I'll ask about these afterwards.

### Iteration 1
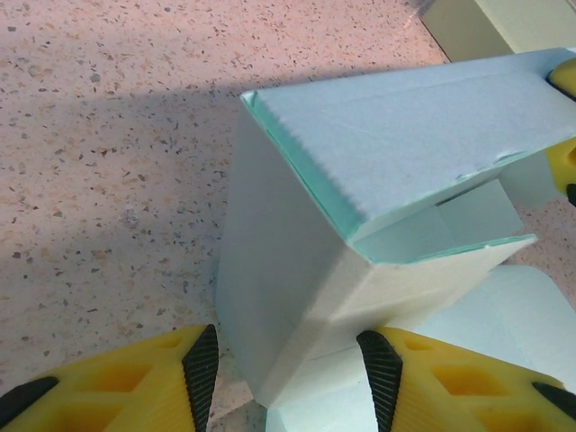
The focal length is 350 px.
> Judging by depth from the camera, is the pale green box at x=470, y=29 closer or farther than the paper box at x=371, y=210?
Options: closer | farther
farther
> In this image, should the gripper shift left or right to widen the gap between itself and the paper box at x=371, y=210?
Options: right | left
left
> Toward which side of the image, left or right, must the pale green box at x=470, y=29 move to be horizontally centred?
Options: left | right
left
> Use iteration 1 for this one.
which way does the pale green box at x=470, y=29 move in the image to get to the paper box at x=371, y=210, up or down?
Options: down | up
down

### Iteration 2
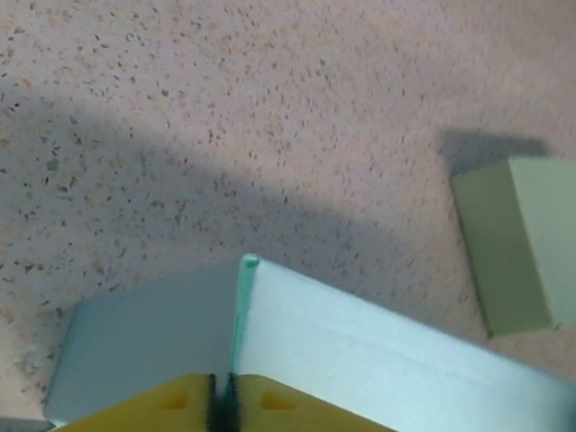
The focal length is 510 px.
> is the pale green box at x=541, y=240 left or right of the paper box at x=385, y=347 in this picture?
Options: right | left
right
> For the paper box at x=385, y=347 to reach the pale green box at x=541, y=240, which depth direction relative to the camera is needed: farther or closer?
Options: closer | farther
farther
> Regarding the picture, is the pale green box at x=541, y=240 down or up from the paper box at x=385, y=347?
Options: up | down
up
